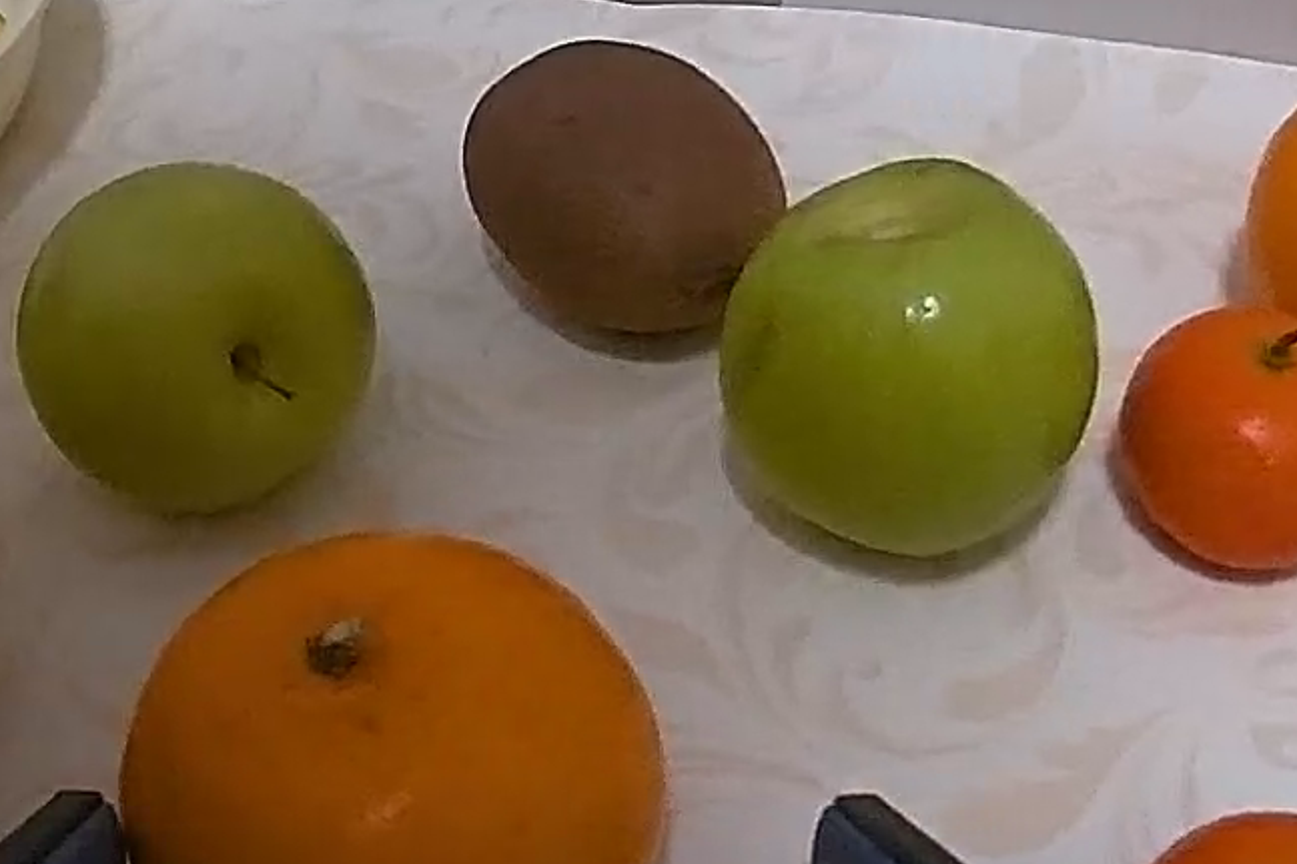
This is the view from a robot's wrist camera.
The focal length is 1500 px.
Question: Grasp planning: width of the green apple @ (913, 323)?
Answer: 5.0 cm

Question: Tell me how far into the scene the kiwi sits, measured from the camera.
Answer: 23.4 cm

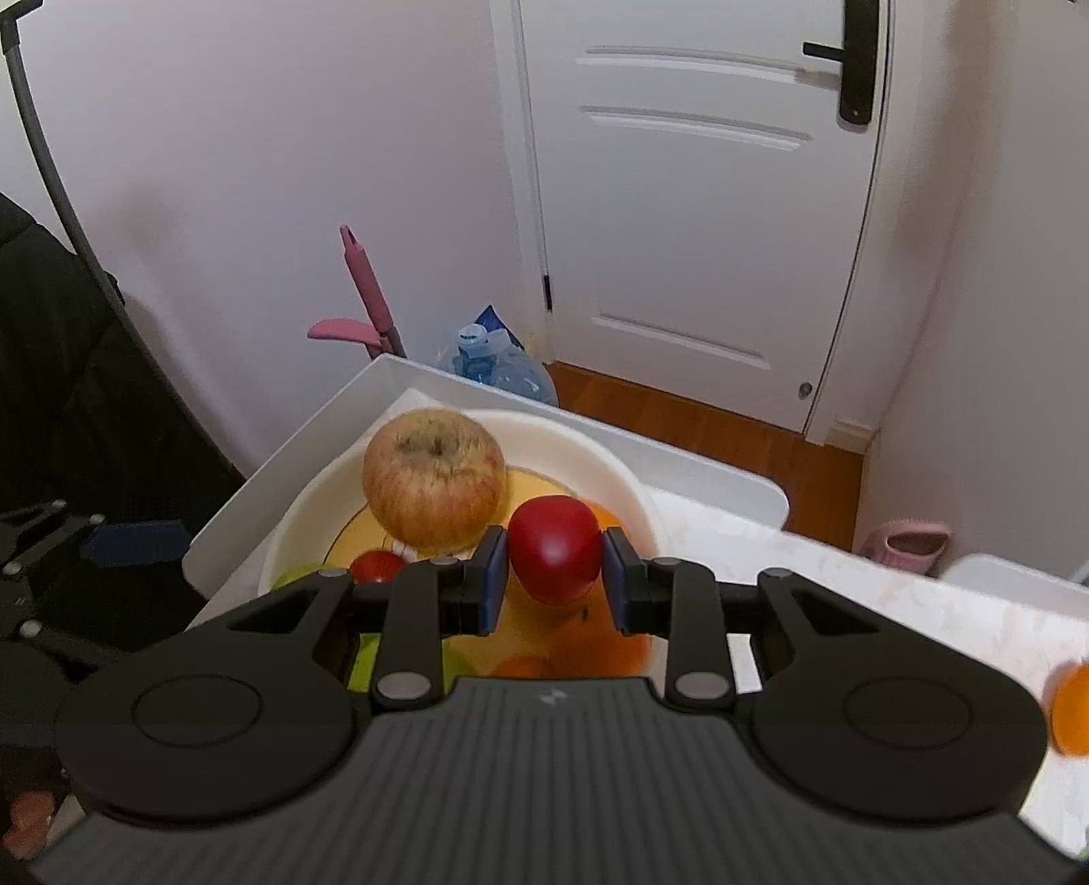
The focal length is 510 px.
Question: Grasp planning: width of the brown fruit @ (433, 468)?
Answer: 6.9 cm

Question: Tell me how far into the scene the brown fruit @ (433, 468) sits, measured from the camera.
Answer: 22.3 cm

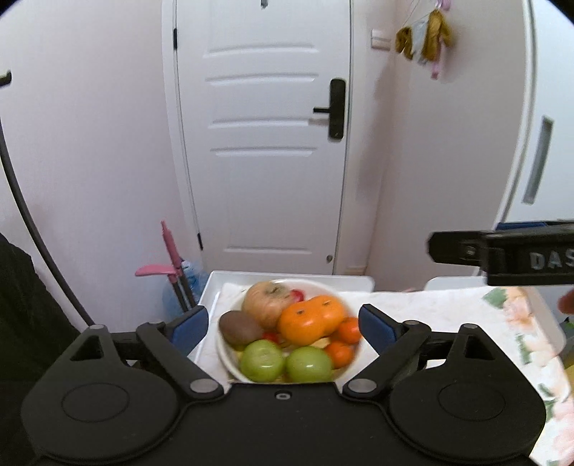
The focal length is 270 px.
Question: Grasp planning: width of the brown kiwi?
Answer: 4.8 cm

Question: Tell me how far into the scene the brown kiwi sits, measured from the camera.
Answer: 31.7 cm

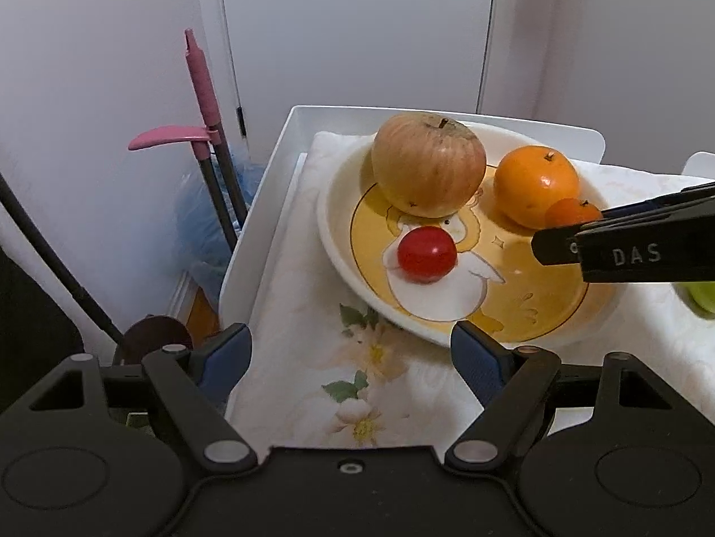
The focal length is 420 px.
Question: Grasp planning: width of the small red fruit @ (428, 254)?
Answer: 3.4 cm

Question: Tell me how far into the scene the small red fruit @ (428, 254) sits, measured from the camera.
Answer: 23.0 cm

